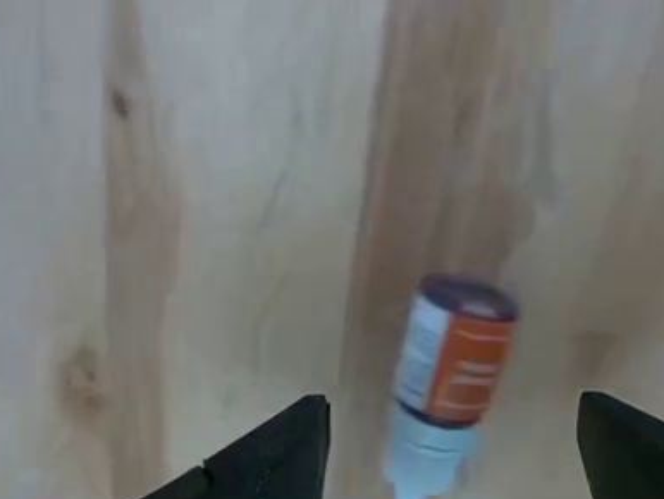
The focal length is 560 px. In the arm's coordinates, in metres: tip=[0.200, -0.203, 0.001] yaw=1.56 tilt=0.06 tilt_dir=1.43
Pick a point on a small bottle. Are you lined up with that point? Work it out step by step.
Small bottle: at (444, 386)
Going straight down, the gripper lands at: (450, 412)
Error right in the picture: about -0.003 m
Error up in the picture: about 0.010 m
Picture right, in the arm's axes = (cos(yaw), sin(yaw)) = (cos(1.56), sin(1.56)) = (0.011, 1.000)
Picture up, in the arm's axes = (-sin(yaw), cos(yaw)) = (-1.000, 0.011)
Move = error right * picture right + error up * picture up = -0.003 * (0.011, 1.000) + 0.010 * (-1.000, 0.011) = (-0.010, -0.003) m
Goal = tip + move = (0.200, -0.203) + (-0.010, -0.003) = (0.190, -0.206) m
Length of the move = sqrt((-0.010)^2 + (-0.003)^2) = 0.010 m
Lined up (within 0.02 m)? 0.010 < 0.02, so yes
